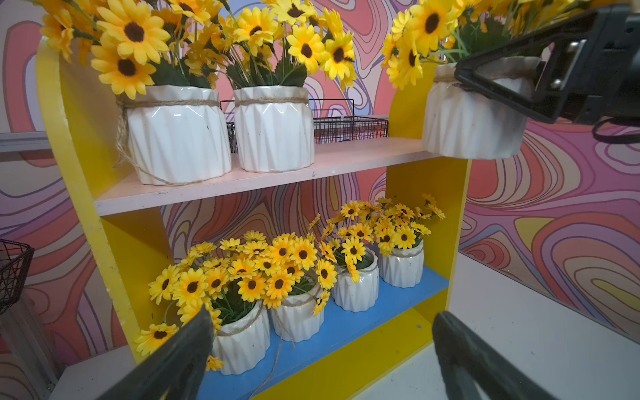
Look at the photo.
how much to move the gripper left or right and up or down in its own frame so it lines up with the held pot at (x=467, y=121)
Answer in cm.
right: 13.4 cm and up: 5.4 cm

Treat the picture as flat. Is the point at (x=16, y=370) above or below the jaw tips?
below

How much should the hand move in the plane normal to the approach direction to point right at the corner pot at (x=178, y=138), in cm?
left: 12.7 cm and up: 4.1 cm

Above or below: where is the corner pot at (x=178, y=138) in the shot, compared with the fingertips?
above

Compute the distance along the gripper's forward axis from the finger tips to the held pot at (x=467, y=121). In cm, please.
about 14.9 cm

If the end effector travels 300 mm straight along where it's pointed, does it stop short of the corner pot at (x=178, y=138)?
no

